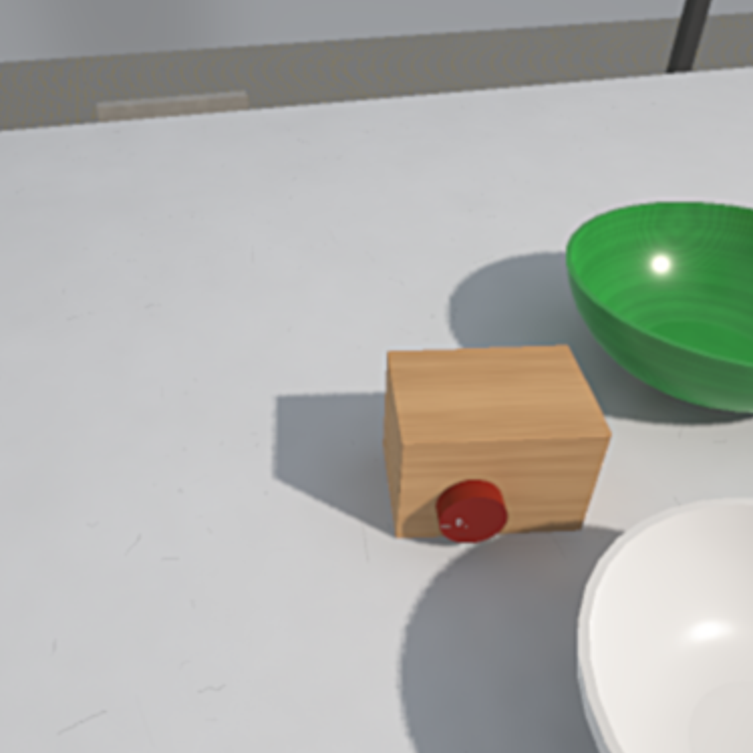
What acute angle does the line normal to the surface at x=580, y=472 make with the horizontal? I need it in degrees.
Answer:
~0 deg
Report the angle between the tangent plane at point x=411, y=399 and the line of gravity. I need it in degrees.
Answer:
~90 deg
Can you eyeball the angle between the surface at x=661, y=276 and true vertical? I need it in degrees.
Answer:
~45 deg
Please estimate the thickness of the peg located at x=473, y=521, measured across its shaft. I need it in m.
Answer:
~0.026 m
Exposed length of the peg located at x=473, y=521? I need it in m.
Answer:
~0.009 m
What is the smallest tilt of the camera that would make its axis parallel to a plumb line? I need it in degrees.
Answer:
~53 deg
